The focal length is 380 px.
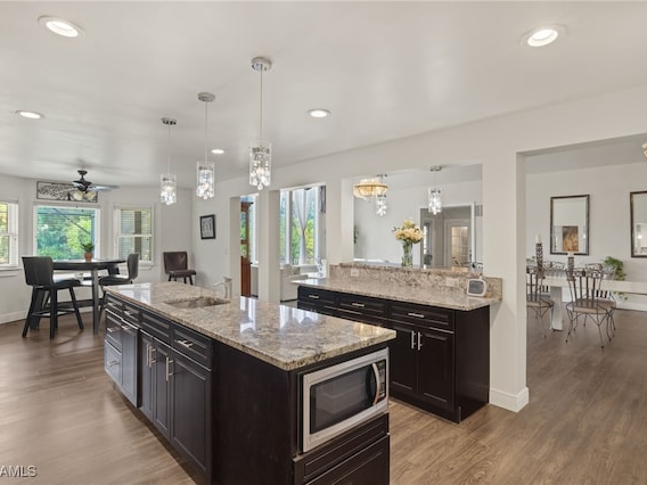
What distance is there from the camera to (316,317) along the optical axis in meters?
2.30

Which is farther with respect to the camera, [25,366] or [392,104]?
[25,366]

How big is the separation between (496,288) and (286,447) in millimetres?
2317

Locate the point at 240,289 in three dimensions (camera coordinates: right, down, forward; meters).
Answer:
(-1.69, 0.97, 7.75)

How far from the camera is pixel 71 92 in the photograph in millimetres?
2671

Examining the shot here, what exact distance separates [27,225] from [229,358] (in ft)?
21.1

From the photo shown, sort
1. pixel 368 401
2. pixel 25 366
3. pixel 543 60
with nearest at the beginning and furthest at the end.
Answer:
pixel 368 401 < pixel 543 60 < pixel 25 366

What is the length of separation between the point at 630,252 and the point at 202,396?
7.85 meters

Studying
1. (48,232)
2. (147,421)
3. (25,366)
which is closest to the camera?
(147,421)

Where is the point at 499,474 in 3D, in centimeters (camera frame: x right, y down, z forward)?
(103, 136, 223)

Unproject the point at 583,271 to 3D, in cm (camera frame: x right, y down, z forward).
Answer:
(336, 38, 490)

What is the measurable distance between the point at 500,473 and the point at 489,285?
1.41 meters

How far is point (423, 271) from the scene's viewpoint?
3.69 meters

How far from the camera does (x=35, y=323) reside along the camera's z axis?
5.55 m

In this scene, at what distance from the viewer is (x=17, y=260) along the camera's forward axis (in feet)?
20.4

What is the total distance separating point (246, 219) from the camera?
9081mm

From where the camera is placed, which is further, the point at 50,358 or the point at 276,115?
the point at 50,358

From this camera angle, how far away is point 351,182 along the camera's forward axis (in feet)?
14.8

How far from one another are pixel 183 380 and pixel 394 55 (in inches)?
86.4

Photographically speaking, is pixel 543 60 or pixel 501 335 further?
pixel 501 335

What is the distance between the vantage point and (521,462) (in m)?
2.34

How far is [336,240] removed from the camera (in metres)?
4.52

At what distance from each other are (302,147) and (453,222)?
19.7ft
